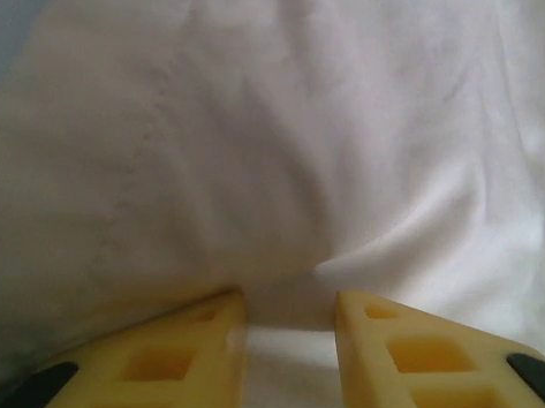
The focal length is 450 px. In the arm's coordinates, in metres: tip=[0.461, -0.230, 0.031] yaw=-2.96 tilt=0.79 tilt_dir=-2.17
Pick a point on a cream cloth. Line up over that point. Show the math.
Cream cloth: at (348, 77)
Spot straight below the gripper: (257, 298)
Error right in the image ≈ 0.027 m
Error up in the image ≈ 0.055 m
Image right, in the arm's axes = (cos(yaw), sin(yaw)) = (cos(-2.96), sin(-2.96)) = (-0.984, -0.181)
Image up, in the arm's axes = (-sin(yaw), cos(yaw)) = (0.181, -0.984)
Move = error right · image right + error up · image up = 0.027 · (-0.984, -0.181) + 0.055 · (0.181, -0.984) = (-0.017, -0.059) m
Goal = tip + move = (0.461, -0.230) + (-0.017, -0.059) = (0.444, -0.289) m
Distance to move = √((-0.017)² + (-0.059)²) = 0.061 m
Already lined up (within 0.02 m)? 0.061 ≥ 0.02, so no
